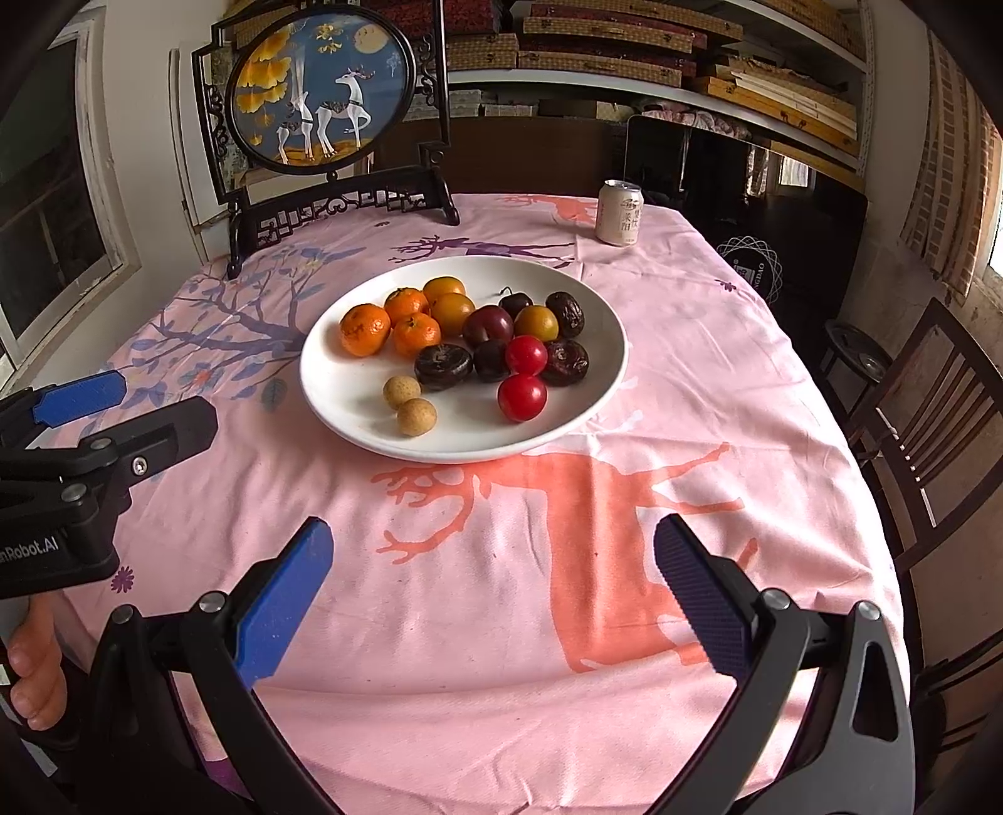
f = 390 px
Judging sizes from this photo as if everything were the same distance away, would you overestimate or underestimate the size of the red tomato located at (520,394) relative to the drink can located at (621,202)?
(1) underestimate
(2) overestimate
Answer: (2)
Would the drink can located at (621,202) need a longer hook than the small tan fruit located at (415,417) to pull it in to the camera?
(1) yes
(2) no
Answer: (1)
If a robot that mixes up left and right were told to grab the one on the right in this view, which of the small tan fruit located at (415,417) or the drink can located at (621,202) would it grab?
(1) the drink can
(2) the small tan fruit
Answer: (2)
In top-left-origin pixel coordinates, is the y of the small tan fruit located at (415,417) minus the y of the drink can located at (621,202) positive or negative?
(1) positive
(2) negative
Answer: (1)
